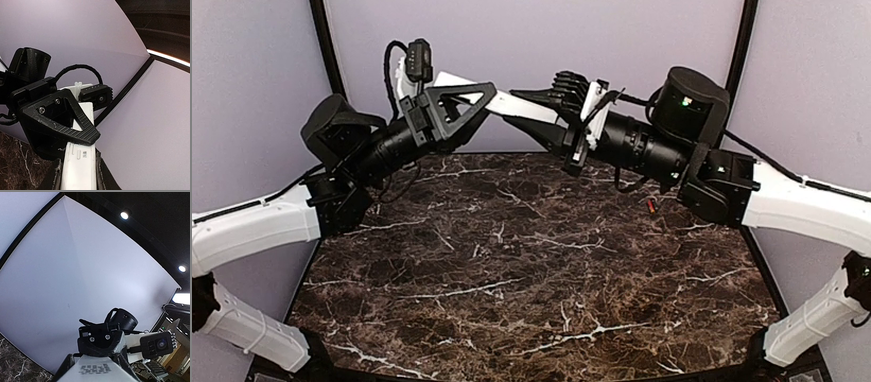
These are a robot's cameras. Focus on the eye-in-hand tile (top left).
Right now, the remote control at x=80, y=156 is 6 mm from the gripper tips.
